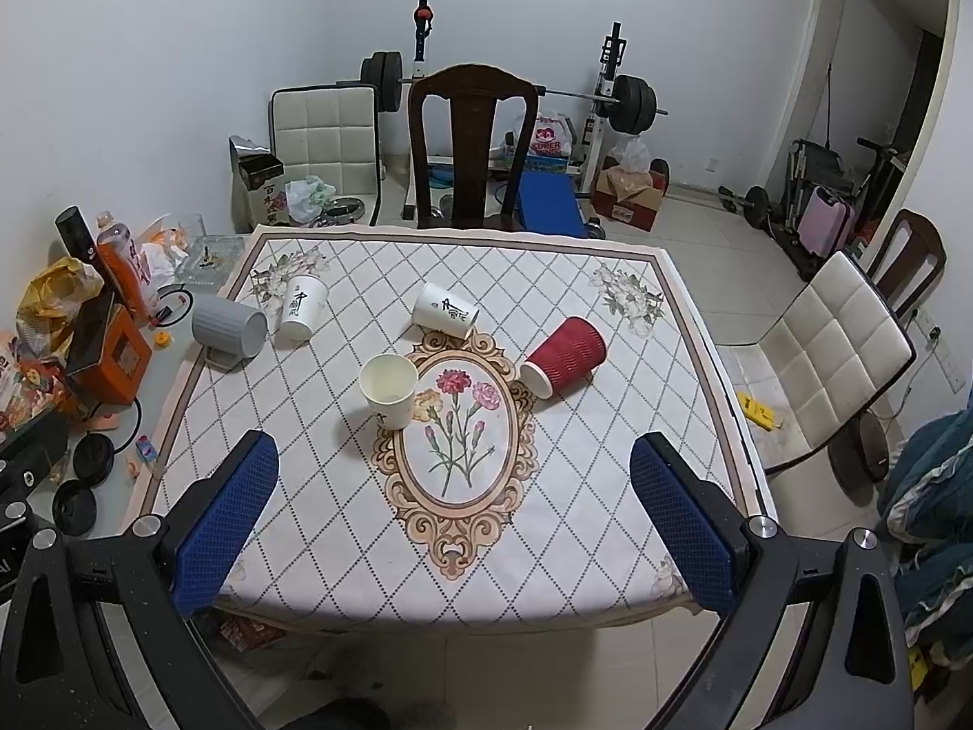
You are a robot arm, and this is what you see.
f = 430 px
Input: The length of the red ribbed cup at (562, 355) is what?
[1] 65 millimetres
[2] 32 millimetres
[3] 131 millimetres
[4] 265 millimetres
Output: 3
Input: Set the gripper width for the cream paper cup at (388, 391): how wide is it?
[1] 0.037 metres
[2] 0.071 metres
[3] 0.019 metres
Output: 2
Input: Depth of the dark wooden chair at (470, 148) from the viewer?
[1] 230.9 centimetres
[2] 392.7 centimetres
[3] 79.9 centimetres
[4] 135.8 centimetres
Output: 4
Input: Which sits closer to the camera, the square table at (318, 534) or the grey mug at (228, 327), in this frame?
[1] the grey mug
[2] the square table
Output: 2
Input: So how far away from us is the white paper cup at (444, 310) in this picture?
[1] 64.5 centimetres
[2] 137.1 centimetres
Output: 1
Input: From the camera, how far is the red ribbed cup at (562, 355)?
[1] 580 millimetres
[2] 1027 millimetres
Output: 1
